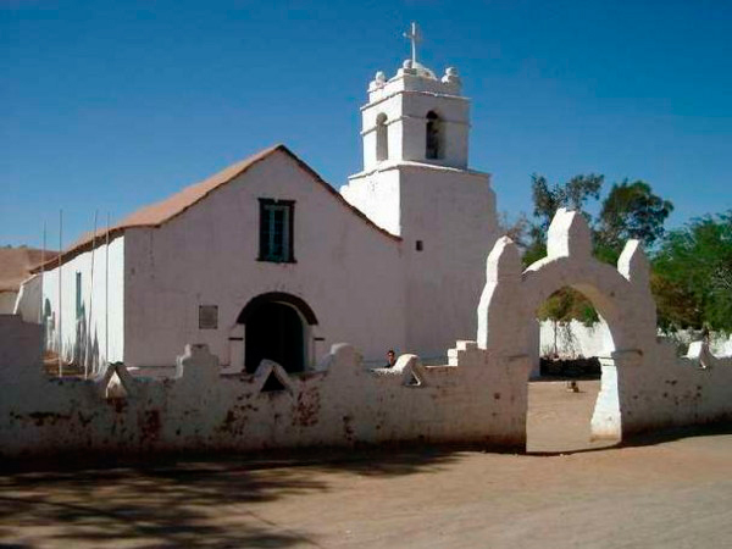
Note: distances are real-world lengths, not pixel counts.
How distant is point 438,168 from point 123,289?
9.27 meters

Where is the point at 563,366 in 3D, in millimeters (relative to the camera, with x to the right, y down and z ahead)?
(6840, 3197, 28547)

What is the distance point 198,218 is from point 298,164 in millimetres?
2866

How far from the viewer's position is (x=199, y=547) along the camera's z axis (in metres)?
6.63

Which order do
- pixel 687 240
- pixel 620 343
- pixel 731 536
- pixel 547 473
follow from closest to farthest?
pixel 731 536 < pixel 547 473 < pixel 620 343 < pixel 687 240

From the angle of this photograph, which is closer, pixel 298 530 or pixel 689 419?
pixel 298 530

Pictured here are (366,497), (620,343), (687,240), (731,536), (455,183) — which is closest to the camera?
(731,536)

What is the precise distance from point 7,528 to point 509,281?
816 cm

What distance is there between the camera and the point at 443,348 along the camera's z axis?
22.5m

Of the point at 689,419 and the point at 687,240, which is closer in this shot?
the point at 689,419

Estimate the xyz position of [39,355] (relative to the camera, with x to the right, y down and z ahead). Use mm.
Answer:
(-3711, 923, 9352)

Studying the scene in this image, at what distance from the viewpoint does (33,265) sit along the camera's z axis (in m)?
38.7

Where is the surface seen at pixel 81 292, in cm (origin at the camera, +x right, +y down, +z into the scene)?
(-784, 49, 2264)

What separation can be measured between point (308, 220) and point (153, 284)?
4124mm

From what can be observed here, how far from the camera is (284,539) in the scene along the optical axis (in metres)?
6.96

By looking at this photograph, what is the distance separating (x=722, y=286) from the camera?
1025 inches

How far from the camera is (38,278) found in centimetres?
3009

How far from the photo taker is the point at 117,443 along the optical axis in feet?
31.7

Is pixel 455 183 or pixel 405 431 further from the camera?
pixel 455 183

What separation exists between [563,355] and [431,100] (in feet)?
47.0

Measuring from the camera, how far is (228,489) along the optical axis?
28.7ft

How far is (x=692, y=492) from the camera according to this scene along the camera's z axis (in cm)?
952

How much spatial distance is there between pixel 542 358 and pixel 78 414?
74.8 ft
